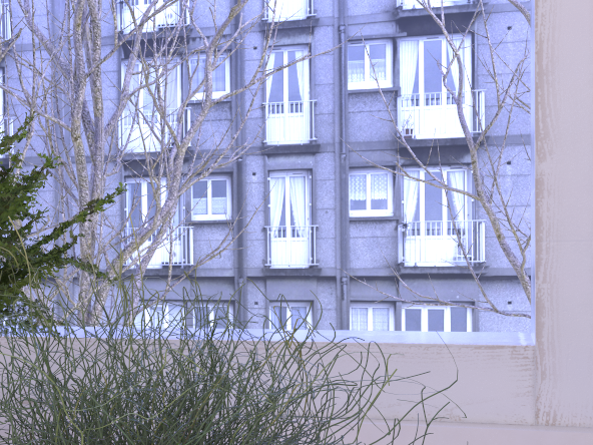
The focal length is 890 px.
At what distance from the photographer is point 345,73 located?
4.66 m

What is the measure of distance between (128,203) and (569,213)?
3.92 m

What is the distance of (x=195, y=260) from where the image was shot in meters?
4.81

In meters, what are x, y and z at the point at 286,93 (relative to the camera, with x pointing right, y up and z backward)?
(-0.05, 0.67, -4.72)

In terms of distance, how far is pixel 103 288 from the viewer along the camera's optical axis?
3.20 m

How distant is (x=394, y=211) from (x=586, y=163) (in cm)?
337

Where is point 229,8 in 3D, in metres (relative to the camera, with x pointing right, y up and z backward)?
(-0.36, 1.14, -4.80)

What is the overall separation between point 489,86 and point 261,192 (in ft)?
4.16

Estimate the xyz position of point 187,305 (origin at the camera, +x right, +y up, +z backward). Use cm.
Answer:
(-59, -45, -482)

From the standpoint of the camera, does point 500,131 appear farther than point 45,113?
Yes

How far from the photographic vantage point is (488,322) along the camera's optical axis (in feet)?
14.6

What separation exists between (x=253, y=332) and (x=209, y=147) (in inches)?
136

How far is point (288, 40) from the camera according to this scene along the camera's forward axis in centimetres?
473

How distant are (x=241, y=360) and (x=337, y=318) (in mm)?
3344

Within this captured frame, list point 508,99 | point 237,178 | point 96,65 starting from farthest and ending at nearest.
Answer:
point 237,178 → point 508,99 → point 96,65

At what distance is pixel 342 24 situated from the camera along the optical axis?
4666 millimetres

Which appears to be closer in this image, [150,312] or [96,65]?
[96,65]

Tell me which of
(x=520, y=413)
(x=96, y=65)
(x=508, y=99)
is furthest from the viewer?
(x=508, y=99)

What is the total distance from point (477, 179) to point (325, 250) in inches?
76.7

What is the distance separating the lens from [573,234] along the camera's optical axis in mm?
1216

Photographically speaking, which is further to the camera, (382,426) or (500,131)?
(500,131)

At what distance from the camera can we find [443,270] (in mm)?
4520

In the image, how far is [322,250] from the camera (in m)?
4.66
